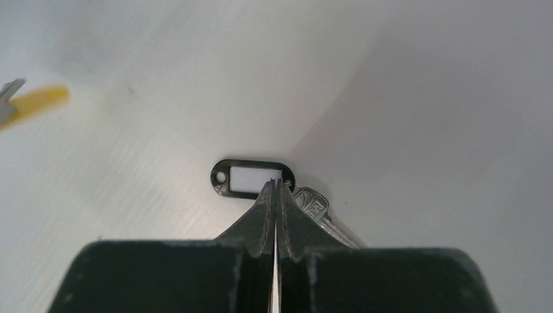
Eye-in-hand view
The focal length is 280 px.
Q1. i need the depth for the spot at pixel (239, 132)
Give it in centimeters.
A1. Approx. 16.1 cm.

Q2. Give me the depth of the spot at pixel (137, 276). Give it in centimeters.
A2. Approx. 3.1 cm.

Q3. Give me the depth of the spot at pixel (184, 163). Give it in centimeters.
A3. Approx. 16.5 cm.

